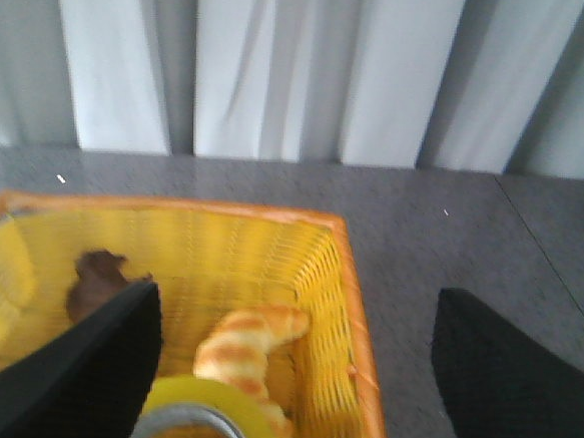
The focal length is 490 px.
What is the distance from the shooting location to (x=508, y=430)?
83 mm

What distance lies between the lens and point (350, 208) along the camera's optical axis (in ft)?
1.81

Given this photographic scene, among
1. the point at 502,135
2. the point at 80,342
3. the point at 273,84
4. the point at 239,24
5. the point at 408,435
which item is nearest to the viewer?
the point at 80,342

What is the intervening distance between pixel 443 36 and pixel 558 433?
0.51 metres

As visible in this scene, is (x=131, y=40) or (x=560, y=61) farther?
(x=560, y=61)

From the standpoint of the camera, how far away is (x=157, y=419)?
283mm

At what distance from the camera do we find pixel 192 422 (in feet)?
0.94

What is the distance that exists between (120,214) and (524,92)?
0.46m

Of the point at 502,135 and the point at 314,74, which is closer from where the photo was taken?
the point at 314,74

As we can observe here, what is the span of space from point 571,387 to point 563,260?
1.701 feet

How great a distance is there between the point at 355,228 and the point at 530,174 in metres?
0.29

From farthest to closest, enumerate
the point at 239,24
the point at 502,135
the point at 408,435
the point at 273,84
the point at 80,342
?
the point at 502,135, the point at 273,84, the point at 239,24, the point at 408,435, the point at 80,342

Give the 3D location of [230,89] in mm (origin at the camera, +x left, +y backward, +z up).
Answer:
(68, -544, 144)

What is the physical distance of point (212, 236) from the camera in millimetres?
428

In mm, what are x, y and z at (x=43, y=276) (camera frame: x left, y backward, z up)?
(201, -408, -46)

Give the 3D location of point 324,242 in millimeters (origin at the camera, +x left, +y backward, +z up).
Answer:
(-28, -435, -20)

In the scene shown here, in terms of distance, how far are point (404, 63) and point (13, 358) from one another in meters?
0.45

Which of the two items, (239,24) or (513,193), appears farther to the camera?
(513,193)

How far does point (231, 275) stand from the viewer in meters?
0.44

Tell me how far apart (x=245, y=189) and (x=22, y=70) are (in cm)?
27.7

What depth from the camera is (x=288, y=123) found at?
587 millimetres

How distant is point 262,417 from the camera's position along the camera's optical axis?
28.2 centimetres

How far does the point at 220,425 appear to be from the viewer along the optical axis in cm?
27.8
